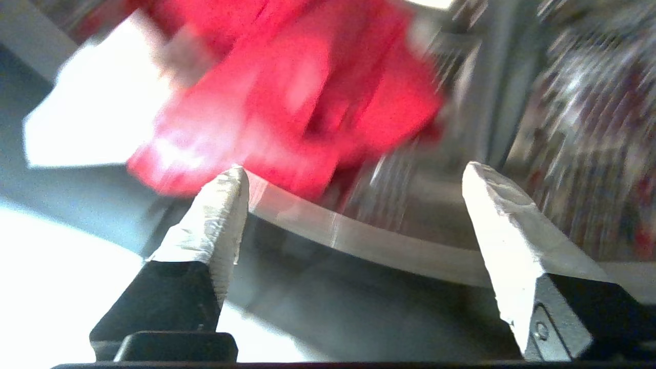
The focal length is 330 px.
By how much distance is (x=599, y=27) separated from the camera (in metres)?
0.327

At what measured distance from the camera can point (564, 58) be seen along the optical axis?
12.67 inches

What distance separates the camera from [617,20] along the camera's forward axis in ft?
1.062

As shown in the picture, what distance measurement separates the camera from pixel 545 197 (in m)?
0.254

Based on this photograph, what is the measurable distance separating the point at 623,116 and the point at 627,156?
0.143 ft

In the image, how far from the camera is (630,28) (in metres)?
0.313

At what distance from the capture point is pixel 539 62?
0.323 meters

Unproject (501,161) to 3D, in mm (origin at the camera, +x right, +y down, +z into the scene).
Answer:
(151, -21, 287)

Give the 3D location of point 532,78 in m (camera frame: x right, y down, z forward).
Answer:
(0.197, -0.104, 0.316)

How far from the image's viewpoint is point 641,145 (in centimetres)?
24.6

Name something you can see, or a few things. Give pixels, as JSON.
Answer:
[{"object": "red garment", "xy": [287, 97]}]

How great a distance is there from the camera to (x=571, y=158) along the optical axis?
10.46 inches

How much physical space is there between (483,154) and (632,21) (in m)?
0.203
